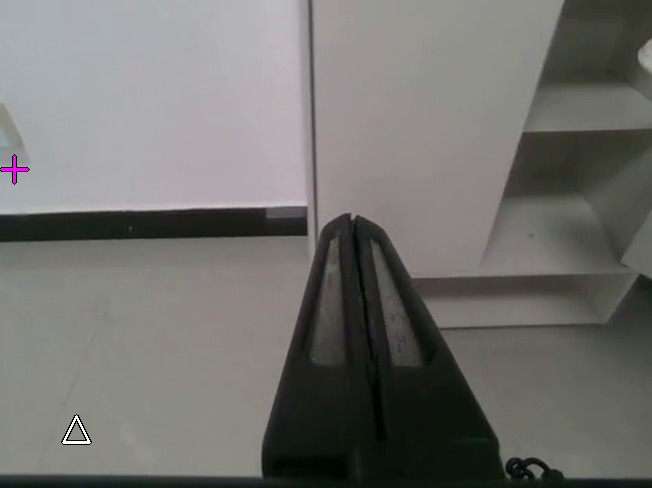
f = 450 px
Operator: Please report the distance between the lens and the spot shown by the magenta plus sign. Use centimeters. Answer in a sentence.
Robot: The photo places the spot shown by the magenta plus sign at a depth of 71.9 centimetres.
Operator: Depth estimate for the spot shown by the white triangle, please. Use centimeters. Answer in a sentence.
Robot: Seen from the camera, the spot shown by the white triangle lies at a depth of 55.9 centimetres.
